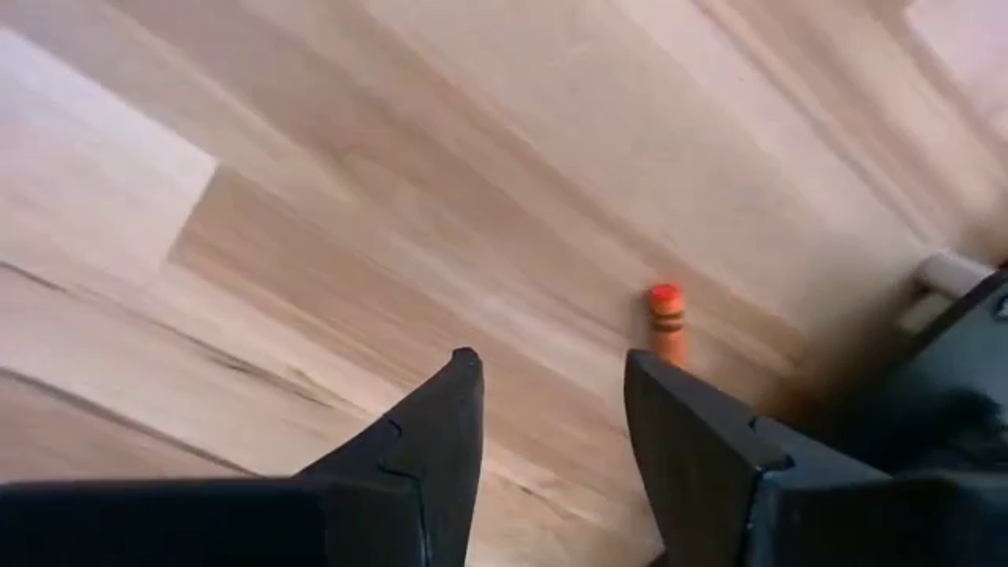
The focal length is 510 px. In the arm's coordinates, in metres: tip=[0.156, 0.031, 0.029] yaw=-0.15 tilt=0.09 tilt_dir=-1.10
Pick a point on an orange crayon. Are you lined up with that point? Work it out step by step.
Orange crayon: pixel (667, 300)
Where the gripper would land: (542, 282)
Offset right in the picture ≈ 0.037 m
Offset up in the picture ≈ -0.005 m
Picture right, in the arm's axes = (cos(yaw), sin(yaw)) = (cos(-0.15), sin(-0.15)) = (0.989, -0.149)
Picture up, in the arm's axes = (-sin(yaw), cos(yaw)) = (0.149, 0.989)
Move = offset right × picture right + offset up × picture up = 0.037 × (0.989, -0.149) + (-0.005) × (0.149, 0.989) = (0.036, -0.010) m
Goal = tip + move = (0.156, 0.031) + (0.036, -0.010) = (0.192, 0.021) m
Length of the move = √(0.036² + (-0.010)²) = 0.037 m
Lined up (within 0.02 m)? 0.037 ≥ 0.02, so no
